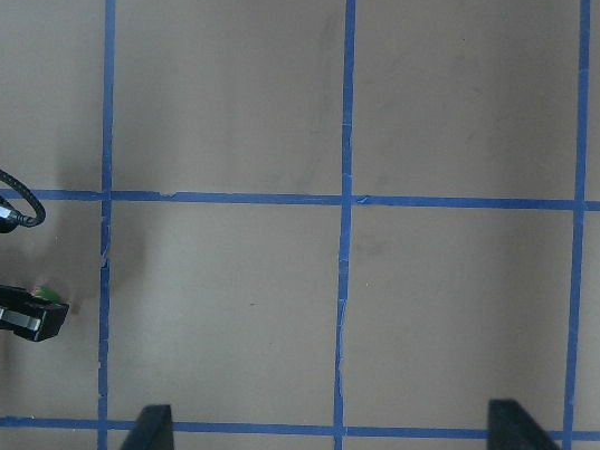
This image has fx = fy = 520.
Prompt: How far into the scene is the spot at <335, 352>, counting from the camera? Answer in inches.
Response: 21.0 in from the camera.

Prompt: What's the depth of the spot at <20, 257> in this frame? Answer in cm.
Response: Somewhere near 52.5 cm.

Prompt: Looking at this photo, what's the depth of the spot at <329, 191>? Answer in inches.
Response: About 20.9 in.

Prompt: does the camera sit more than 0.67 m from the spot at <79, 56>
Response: nope

